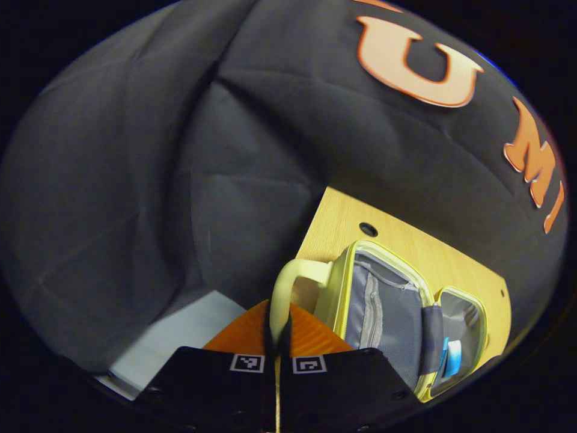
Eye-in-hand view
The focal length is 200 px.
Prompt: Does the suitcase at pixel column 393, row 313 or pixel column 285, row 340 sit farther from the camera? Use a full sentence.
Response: Looking at the suitcase at pixel column 393, row 313 and pixel column 285, row 340, the one further back is the suitcase at pixel column 393, row 313.

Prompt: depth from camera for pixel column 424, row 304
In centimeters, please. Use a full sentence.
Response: The z-distance from the camera to pixel column 424, row 304 is 24.0 cm.

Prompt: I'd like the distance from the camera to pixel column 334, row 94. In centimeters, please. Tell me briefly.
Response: Pixel column 334, row 94 sits 35.0 cm from the camera.

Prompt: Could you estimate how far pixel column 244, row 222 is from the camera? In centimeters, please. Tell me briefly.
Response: Pixel column 244, row 222 is at a depth of 58.4 cm.

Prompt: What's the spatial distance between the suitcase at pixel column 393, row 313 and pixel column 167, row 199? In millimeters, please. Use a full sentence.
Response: From the suitcase at pixel column 393, row 313 to pixel column 167, row 199 it is 550 mm.

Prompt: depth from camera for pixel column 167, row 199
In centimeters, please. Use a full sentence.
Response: Along the camera's viewing axis, pixel column 167, row 199 is 41.6 cm out.

